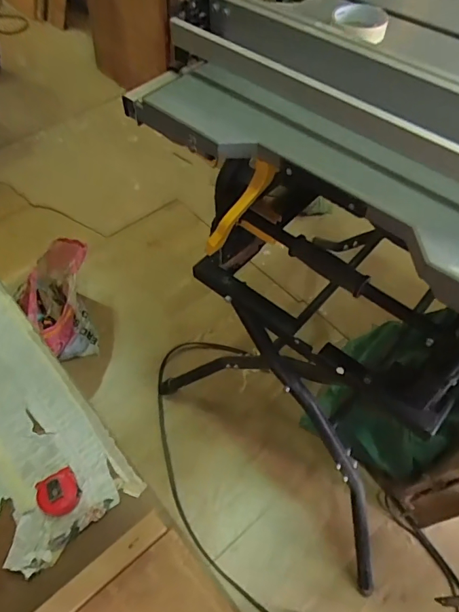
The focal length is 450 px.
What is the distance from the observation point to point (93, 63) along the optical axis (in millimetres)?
2035

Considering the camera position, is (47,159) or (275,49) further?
(47,159)

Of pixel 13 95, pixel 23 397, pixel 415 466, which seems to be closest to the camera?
pixel 23 397

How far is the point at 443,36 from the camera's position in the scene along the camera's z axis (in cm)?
68.6

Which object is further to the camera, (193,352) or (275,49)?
(193,352)

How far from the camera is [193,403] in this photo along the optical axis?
1225 mm

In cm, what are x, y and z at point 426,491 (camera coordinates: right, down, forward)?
(43.2, 40.8, 99.4)

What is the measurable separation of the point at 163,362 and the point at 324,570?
2.214ft

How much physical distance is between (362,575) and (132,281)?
3.243 feet

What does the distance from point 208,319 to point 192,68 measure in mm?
824

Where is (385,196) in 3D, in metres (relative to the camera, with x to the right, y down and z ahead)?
(0.169, -0.119, 0.492)

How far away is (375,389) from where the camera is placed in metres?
0.668

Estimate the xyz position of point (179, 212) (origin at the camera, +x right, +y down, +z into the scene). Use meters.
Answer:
(-0.179, -0.337, 1.623)

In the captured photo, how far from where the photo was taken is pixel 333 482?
1.136 meters

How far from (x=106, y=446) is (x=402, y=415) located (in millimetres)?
492

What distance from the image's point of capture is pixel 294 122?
564 millimetres

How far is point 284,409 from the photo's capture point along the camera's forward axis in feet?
4.011

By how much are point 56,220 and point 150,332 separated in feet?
1.891

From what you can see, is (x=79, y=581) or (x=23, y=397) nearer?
(x=79, y=581)

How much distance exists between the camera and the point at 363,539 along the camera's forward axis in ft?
3.188

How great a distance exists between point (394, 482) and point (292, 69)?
3.224 ft

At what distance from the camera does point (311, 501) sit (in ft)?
3.635

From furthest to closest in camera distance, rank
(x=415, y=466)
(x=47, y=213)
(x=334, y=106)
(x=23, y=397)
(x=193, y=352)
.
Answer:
(x=47, y=213) > (x=193, y=352) > (x=415, y=466) > (x=23, y=397) > (x=334, y=106)
